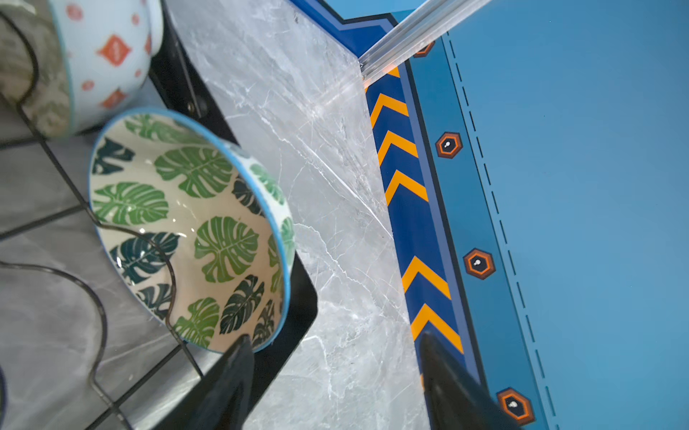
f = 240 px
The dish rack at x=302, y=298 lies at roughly 18.1 cm from the camera.
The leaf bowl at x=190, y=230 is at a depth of 16.8 cm.
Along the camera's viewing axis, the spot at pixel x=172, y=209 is 15.9 cm out.
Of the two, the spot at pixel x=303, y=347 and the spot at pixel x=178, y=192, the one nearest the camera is the spot at pixel x=178, y=192.
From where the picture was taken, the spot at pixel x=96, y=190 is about 12.8 cm away.
